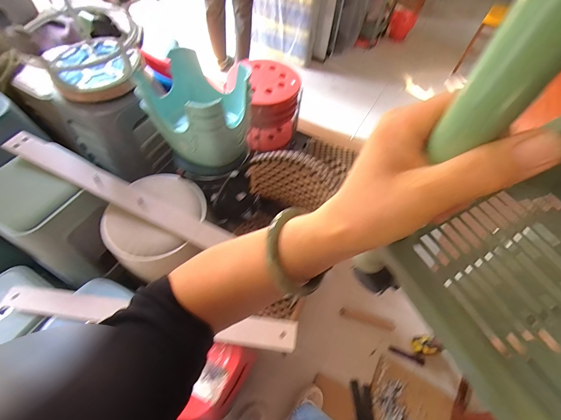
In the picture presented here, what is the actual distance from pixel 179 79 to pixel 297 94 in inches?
18.93

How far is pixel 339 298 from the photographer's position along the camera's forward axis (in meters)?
1.36

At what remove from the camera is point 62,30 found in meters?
1.33

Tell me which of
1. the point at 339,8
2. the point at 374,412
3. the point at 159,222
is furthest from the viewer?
the point at 339,8

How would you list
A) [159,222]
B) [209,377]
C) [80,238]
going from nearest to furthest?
1. [209,377]
2. [159,222]
3. [80,238]

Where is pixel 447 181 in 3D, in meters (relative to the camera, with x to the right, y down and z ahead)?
(0.079, -0.013, 0.132)

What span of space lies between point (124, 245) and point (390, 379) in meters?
1.22

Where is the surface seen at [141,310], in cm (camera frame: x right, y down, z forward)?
(-11.8, 8.5, 23.6)

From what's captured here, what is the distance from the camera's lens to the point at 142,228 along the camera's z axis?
0.87 m

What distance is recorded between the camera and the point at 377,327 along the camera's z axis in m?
1.31

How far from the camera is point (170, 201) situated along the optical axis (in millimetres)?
914

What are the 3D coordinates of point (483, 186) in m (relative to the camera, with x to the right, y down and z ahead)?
(0.091, -0.010, 0.125)

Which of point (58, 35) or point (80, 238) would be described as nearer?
point (80, 238)

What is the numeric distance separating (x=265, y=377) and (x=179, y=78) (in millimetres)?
1243

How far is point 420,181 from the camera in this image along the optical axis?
0.459 feet

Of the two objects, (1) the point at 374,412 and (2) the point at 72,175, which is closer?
(2) the point at 72,175

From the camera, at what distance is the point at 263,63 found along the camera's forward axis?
4.019 ft

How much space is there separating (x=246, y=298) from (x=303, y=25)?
2496mm

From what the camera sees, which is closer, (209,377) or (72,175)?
(209,377)

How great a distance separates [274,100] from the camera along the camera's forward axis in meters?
1.13

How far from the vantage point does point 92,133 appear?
998 millimetres

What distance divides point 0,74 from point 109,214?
2.343 ft

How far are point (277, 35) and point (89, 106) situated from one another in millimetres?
2057
